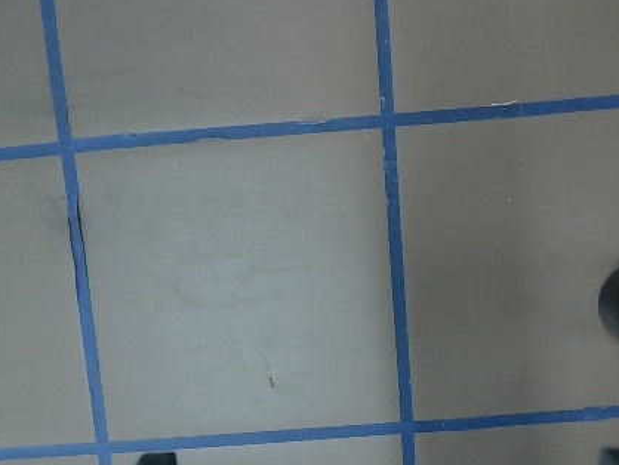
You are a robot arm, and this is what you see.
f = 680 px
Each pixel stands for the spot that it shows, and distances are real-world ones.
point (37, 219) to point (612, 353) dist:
45.2 centimeters
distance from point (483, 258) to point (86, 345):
31.4 centimeters
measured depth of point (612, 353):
52.3 centimeters
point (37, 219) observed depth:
52.8 centimeters
